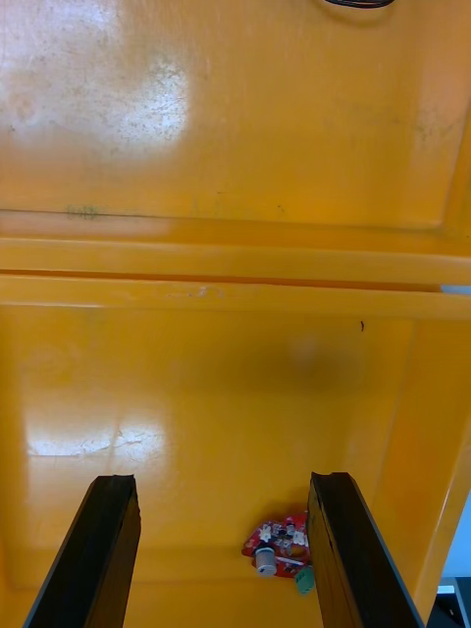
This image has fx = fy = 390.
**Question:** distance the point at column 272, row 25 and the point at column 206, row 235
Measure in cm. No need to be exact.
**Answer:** 12 centimetres

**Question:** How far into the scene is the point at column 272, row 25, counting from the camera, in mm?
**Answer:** 207 millimetres

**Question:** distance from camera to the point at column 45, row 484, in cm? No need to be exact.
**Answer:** 29 centimetres

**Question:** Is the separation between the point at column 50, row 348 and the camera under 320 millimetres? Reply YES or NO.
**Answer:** YES

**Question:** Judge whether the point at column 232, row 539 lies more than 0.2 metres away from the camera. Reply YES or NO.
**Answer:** YES

